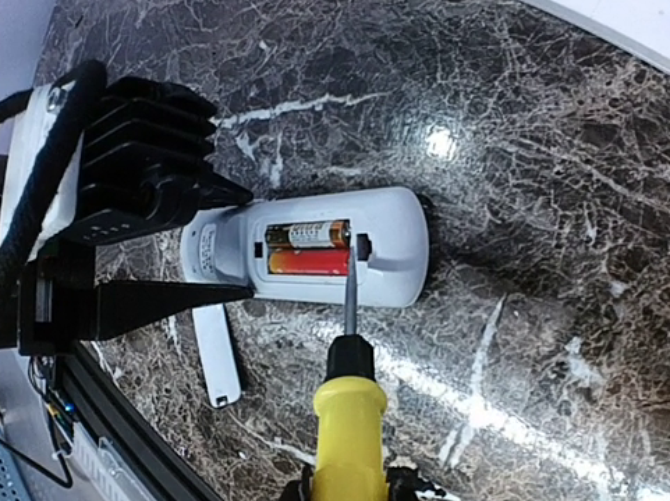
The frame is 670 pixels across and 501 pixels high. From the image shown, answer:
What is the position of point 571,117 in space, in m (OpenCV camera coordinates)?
(0.082, -0.047, 0.148)

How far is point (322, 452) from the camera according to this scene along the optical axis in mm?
98

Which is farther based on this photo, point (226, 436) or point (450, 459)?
point (226, 436)

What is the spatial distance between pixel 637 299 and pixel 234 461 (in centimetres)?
22.1

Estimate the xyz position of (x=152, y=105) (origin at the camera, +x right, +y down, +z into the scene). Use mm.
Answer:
(-40, -32, 95)

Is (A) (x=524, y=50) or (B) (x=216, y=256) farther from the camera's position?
(B) (x=216, y=256)

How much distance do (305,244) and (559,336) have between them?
0.104 metres

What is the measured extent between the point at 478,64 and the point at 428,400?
133mm

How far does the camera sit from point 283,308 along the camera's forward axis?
0.227 m

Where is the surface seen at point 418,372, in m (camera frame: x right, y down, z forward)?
(0.033, 0.048, 0.183)

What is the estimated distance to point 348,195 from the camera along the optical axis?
186 mm

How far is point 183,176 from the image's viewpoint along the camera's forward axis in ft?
0.331

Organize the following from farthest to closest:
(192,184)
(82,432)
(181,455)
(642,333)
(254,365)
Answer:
(82,432)
(181,455)
(254,365)
(642,333)
(192,184)

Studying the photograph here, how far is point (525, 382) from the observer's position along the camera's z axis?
157 millimetres

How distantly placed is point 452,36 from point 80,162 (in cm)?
14.8

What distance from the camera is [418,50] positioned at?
18.5 cm

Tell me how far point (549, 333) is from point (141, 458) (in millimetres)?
300

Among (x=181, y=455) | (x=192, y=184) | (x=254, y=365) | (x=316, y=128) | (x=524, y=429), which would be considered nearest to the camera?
(x=192, y=184)

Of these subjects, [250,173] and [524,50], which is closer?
[524,50]

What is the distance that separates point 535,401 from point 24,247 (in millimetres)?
160

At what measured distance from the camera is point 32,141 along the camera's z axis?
10.7cm

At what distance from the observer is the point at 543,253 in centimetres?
15.5

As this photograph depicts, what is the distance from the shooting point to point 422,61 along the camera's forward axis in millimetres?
184
